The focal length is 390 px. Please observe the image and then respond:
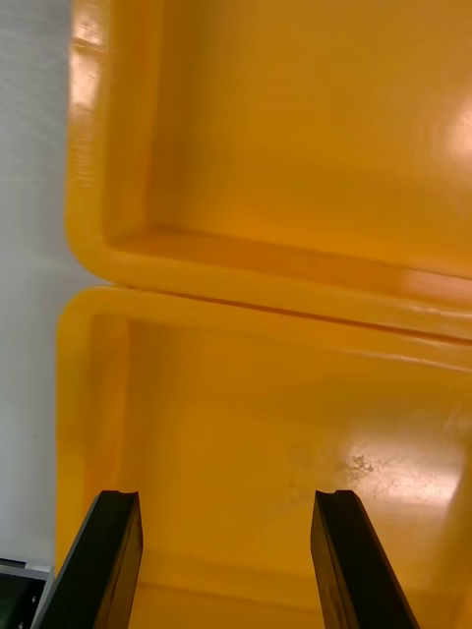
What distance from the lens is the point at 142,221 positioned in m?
0.22

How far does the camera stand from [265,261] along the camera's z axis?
0.651 feet

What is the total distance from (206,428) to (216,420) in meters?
0.01

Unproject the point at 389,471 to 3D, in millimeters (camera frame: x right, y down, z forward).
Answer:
(121, 117, 287)

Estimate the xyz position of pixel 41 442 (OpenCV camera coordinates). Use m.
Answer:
(-0.140, 0.097, 0.291)

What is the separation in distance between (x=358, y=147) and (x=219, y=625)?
0.38 metres

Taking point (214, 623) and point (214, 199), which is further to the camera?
point (214, 623)

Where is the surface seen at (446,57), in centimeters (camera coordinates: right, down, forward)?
(11.4, -13.4, 20.0)

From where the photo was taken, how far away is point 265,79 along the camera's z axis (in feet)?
0.68

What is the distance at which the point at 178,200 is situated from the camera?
22.9 cm

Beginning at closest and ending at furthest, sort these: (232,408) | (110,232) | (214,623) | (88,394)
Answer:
1. (110,232)
2. (88,394)
3. (232,408)
4. (214,623)

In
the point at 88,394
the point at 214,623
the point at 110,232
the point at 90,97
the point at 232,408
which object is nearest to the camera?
the point at 90,97

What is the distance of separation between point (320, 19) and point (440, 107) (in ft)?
0.26

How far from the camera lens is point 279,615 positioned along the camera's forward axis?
333mm

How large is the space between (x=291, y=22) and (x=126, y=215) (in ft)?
0.43

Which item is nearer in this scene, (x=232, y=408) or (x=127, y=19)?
(x=127, y=19)

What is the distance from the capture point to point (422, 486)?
0.29m

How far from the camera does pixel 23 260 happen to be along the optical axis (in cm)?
24.4

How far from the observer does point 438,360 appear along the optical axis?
0.613ft

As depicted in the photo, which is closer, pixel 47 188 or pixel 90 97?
pixel 90 97

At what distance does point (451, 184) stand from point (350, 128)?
0.220 feet

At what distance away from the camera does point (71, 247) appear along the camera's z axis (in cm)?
17.4

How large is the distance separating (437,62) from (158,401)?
260 mm
